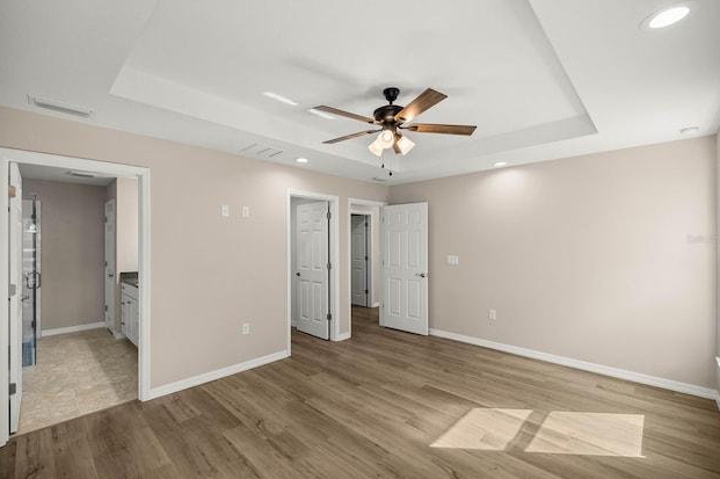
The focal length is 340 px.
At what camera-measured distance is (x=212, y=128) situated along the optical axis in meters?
2.96

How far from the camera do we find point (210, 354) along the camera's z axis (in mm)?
3581

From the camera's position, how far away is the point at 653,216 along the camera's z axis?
345 centimetres

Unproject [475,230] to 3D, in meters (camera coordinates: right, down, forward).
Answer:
(1.65, -0.13, 4.81)

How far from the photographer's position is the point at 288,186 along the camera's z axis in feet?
14.2

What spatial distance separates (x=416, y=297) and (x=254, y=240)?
8.78 ft

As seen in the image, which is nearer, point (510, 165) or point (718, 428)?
point (718, 428)

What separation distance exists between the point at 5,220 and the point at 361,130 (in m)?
3.07

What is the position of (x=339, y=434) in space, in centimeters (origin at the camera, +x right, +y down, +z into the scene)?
(-16, 148, 256)

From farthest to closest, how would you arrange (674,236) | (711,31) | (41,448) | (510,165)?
(510,165), (674,236), (41,448), (711,31)

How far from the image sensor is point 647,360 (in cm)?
348

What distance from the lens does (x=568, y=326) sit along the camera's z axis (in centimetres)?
398

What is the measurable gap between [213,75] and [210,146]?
1160mm

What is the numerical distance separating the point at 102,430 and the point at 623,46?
4.31 m

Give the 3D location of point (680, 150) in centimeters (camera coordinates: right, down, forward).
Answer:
(313, -87, 332)

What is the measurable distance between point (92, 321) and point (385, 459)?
19.0 feet

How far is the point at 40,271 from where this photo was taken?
5189mm

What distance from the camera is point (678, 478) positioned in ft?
6.88

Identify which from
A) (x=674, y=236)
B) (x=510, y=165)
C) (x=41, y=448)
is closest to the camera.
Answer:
(x=41, y=448)

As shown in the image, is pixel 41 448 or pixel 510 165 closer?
pixel 41 448

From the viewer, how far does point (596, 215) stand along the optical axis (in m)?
3.79

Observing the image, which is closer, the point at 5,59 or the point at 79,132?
the point at 5,59

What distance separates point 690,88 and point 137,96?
3.83 m
